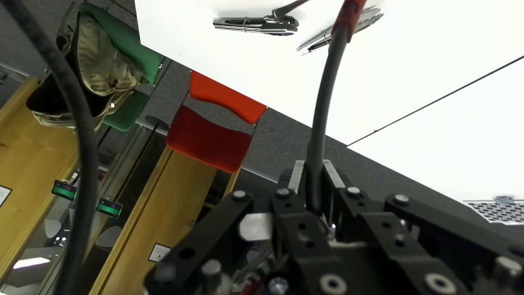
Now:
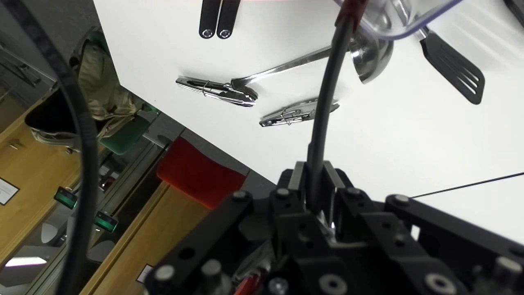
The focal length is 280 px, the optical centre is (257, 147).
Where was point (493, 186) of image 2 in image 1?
[512, 69]
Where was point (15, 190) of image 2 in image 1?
[8, 191]
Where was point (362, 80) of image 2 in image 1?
out of view
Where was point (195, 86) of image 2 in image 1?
[234, 24]
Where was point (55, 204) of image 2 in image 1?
[53, 198]
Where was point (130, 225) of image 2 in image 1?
[133, 208]
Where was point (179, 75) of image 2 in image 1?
[214, 17]
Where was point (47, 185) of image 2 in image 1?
[40, 182]
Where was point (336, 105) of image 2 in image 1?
[380, 14]
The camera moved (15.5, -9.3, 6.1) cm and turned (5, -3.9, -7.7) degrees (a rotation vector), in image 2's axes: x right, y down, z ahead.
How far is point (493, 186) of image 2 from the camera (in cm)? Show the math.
Match in image 1: (512, 69)
Lens distortion: small
Without the rotation = (512, 69) rotated by (-5, 3.9, 7.7) degrees = (552, 128)
Disparity in x = 552 − 493 = 59 px
Pixels from centre = 552 − 257 = 295 px
Depth = (focal length × move right − pixels from centre × move ahead) / disparity = (280 × 15.5 − 295 × 6.1) / 59 = (4340 − 1799.5) / 59 = 2540.5 / 59 = 43.1 cm
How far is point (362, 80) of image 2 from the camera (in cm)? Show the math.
Match in image 1: out of view, so can't triangulate
Depth ≈ 29.2 cm
